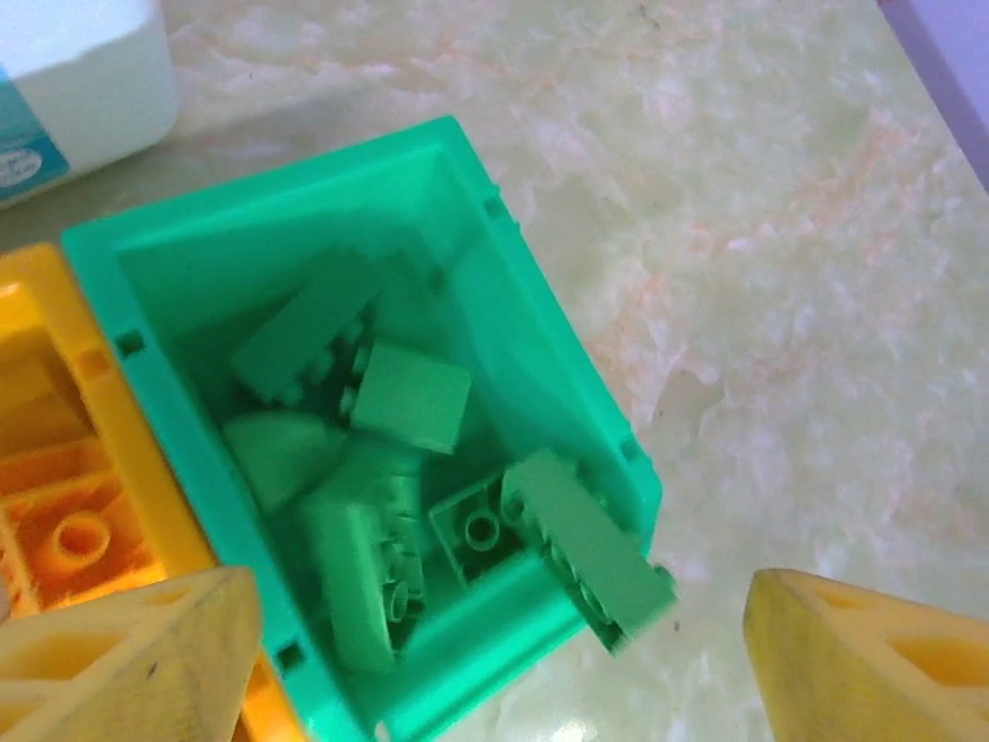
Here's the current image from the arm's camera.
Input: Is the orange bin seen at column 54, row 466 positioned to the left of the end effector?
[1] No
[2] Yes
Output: [2] Yes
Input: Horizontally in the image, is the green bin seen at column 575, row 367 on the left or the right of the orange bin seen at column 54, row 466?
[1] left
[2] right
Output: [2] right
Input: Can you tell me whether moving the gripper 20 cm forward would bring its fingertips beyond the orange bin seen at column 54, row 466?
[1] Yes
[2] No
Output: [1] Yes
